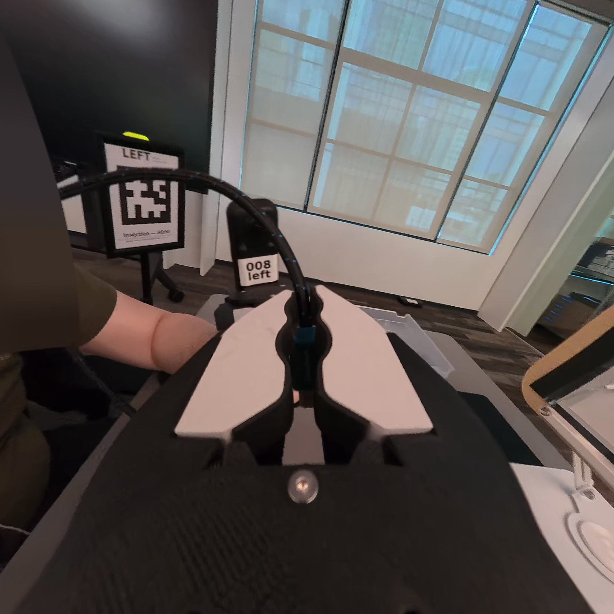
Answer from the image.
Range to the stand seen at [143, 199] in centimeters? Just the number. Answer: 73.1
Please report the distance between the lens and the point at [176, 223]. [centimeters] Just the number. Answer: 85.2
If I'm looking through this camera, how far away is the teal-and-blue HDMI plug seen at [304, 362] in centimeters? Just the number. Answer: 13.2
How much more distant than the wood-rimmed board seen at [564, 375] is the point at [284, 188] in centimeters? Just the number. Answer: 234.7
The point at [556, 311] is how far from the camera in centimeters? Just the number. Answer: 295.6
What distance is the point at [106, 270] from the camera at in centimeters? Just the number. Answer: 222.5
Estimate depth: the point at [50, 51]. [centimeters] Just the number. Answer: 104.9
Is the point at [414, 494] nearer to the camera than the point at [63, 94], or the other way round? Answer: point at [414, 494]
